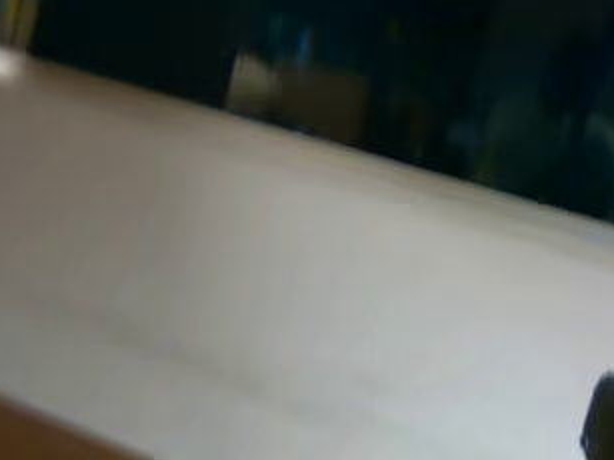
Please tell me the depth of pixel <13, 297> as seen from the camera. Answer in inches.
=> 29.5 in
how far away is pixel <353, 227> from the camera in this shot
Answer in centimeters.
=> 66.3 cm
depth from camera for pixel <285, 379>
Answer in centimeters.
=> 69.2 cm
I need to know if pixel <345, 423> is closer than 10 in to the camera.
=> no
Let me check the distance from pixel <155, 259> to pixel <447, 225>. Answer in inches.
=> 12.3 in
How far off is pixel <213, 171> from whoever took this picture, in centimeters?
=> 68.7 cm
